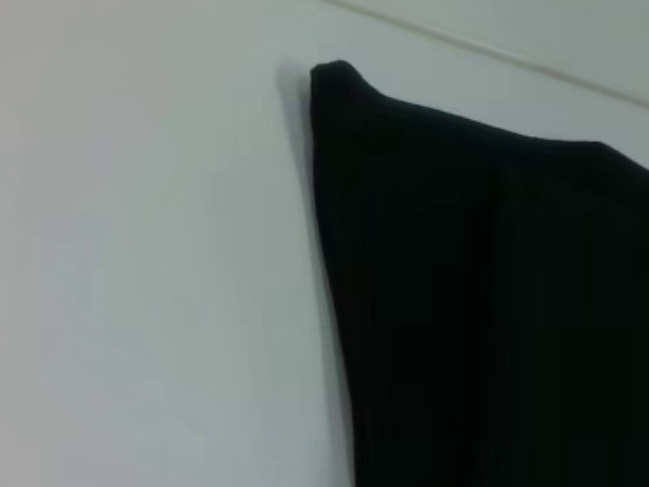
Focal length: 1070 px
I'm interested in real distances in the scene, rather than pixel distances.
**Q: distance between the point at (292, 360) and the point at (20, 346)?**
0.065 m

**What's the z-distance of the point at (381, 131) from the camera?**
0.309 m

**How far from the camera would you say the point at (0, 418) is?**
0.212 m

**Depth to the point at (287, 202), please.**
0.286 m

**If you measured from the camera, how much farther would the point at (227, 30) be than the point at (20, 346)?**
0.090 m

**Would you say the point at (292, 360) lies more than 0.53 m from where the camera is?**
No

